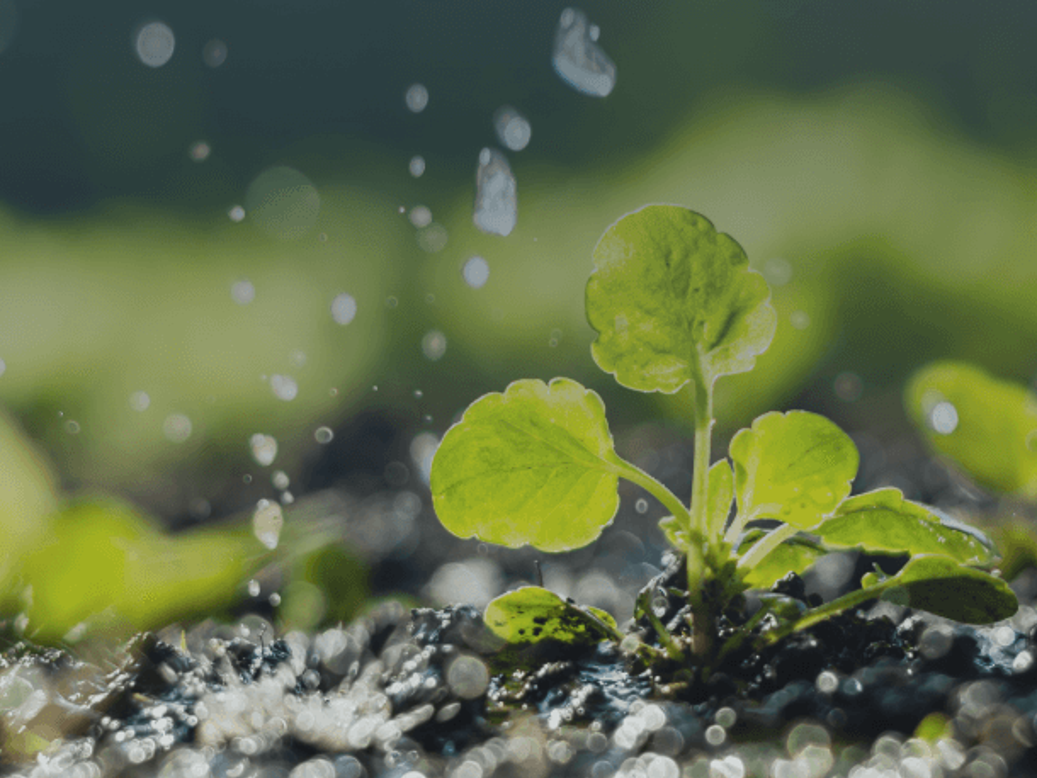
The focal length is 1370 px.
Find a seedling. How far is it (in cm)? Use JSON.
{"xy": [731, 503], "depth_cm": 11.4}
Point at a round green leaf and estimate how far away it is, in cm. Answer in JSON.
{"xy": [675, 301], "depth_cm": 10.7}
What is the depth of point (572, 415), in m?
0.11
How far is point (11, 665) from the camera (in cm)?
11.9
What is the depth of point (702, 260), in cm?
10.6
